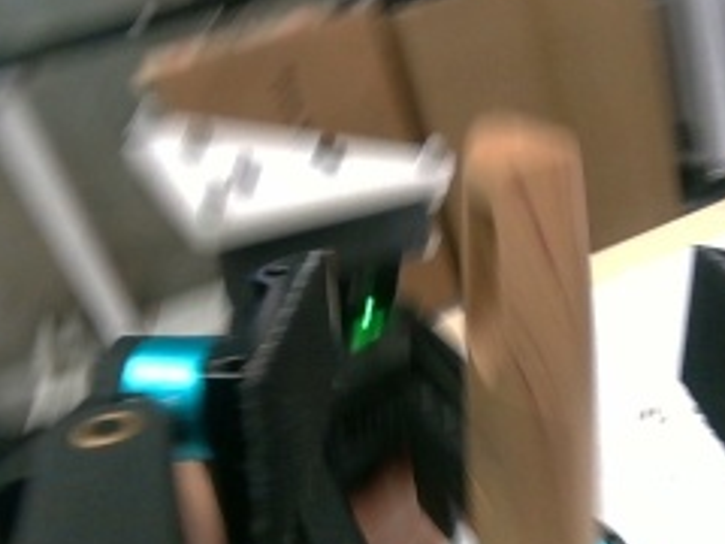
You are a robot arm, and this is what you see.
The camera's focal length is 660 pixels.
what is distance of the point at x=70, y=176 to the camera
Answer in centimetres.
232.2cm from the camera.
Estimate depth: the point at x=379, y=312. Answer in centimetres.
It's about 19.1cm away.
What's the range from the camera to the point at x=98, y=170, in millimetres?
The depth is 2341mm.
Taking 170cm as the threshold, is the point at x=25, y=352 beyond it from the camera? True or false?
true
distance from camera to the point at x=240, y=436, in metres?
I'd say 0.083m.
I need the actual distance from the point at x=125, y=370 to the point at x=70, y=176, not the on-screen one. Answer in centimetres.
245.3cm
